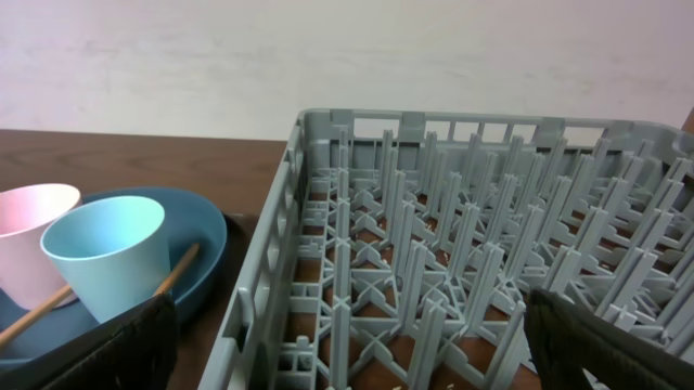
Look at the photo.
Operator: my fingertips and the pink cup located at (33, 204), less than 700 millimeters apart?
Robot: Yes.
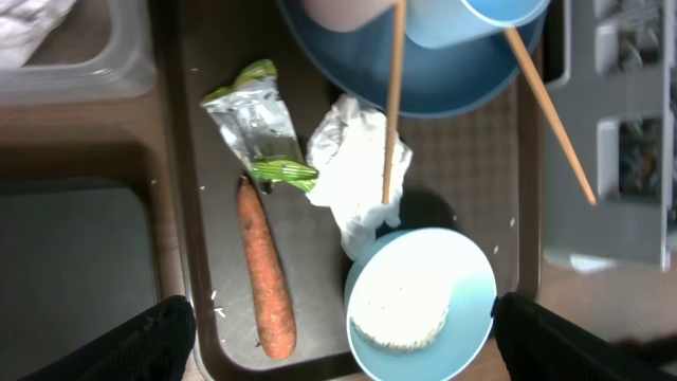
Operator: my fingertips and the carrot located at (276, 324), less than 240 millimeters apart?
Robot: Yes.
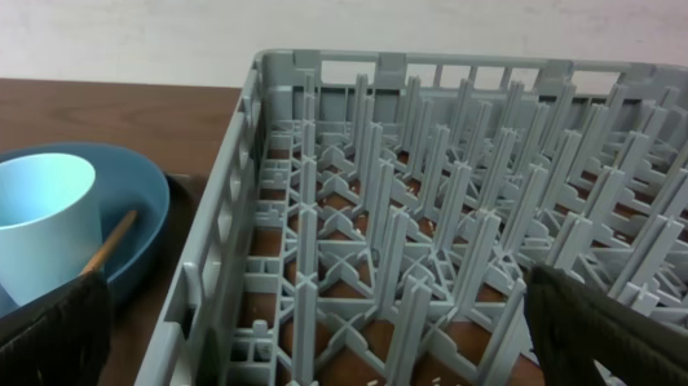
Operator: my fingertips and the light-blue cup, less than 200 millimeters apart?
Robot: No.
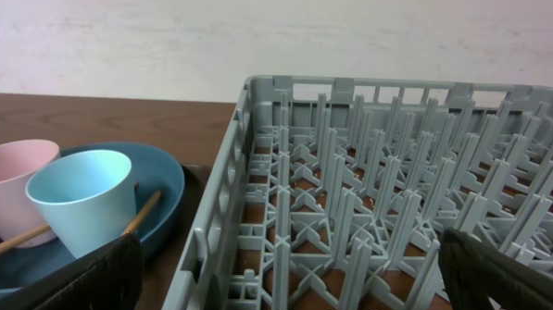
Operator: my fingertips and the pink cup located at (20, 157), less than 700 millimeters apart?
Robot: Yes.
